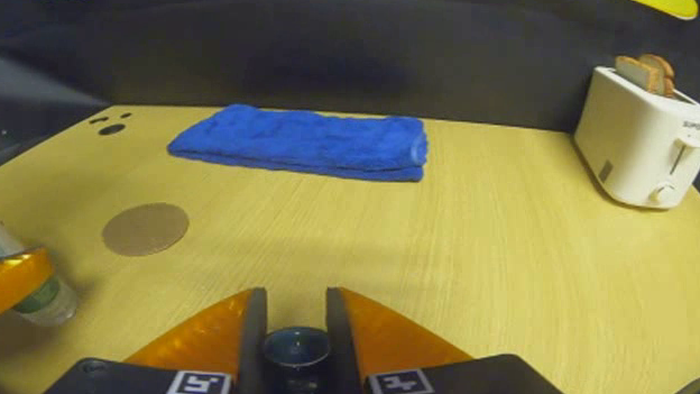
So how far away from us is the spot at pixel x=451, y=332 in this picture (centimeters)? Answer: approximately 23.7 centimeters
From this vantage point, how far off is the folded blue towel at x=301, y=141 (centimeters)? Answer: approximately 45.3 centimeters
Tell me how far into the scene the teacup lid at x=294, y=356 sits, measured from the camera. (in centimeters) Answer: approximately 10.8 centimeters
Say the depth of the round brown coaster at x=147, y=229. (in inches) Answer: approximately 12.6 inches
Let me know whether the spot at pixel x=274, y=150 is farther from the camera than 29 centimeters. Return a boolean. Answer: true
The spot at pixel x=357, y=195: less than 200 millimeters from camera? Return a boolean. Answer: false
